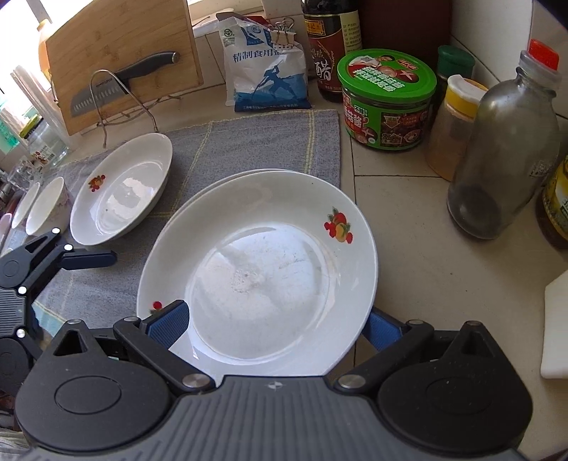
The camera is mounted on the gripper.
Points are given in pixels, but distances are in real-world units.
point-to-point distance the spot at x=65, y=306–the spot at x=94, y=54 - 42.5 cm.
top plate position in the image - x=259, y=277
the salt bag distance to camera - 29.0 cm.
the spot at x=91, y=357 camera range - 5.5 cm.
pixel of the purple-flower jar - No purple-flower jar visible.
